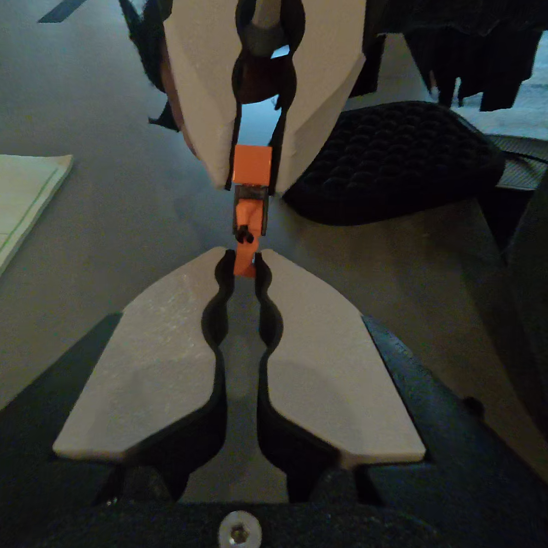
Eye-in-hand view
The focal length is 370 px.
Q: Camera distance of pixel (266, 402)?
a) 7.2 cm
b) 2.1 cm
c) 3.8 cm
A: a
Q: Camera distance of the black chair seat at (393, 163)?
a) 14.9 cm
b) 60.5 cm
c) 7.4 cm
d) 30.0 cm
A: d
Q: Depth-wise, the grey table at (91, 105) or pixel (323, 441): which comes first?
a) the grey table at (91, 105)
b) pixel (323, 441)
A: b
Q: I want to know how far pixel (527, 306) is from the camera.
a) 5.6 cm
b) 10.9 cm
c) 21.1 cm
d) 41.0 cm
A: c
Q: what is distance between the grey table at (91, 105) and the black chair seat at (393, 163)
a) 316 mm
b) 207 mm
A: a
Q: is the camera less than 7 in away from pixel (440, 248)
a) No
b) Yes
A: a
